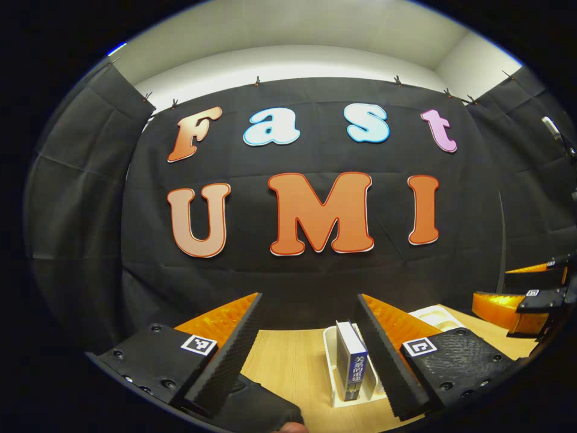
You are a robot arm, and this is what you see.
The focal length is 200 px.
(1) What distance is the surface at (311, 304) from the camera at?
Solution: about 70cm
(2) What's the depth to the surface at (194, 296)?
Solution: about 74cm
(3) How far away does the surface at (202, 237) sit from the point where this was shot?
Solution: about 74cm
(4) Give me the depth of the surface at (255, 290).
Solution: about 71cm
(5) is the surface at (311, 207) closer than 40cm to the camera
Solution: no
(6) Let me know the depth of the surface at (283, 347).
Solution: about 58cm
